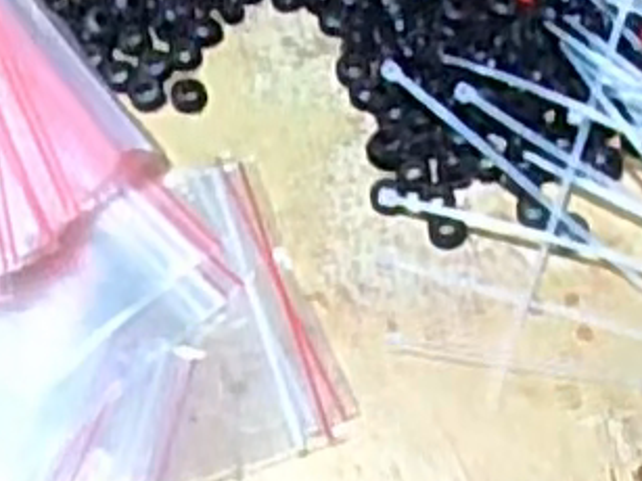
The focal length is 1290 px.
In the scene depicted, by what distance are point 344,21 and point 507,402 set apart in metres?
0.118

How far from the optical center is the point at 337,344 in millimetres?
317

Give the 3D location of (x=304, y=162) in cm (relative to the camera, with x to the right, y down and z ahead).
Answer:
(-0.4, -2.1, 34.4)

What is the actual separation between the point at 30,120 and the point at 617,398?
0.161m

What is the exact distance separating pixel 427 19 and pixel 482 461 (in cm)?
12.3

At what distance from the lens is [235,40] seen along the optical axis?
361 mm

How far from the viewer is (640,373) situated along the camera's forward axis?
1.024 feet

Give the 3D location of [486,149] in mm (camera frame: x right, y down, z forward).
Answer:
(43, -24, 332)

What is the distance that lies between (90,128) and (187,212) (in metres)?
0.032

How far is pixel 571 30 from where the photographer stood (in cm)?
33.6

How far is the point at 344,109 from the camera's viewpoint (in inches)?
13.80

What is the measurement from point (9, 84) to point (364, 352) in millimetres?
114

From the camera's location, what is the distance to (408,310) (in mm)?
323

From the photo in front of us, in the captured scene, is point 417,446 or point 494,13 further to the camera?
point 494,13

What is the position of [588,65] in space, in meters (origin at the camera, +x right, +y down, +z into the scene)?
(0.070, -0.046, 0.333)

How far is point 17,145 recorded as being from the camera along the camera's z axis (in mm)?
324

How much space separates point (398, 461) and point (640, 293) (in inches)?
2.95

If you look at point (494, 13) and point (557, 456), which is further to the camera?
point (494, 13)

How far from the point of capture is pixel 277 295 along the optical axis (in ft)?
1.060

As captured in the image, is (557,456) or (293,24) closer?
(557,456)

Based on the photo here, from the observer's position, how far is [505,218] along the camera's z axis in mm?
333
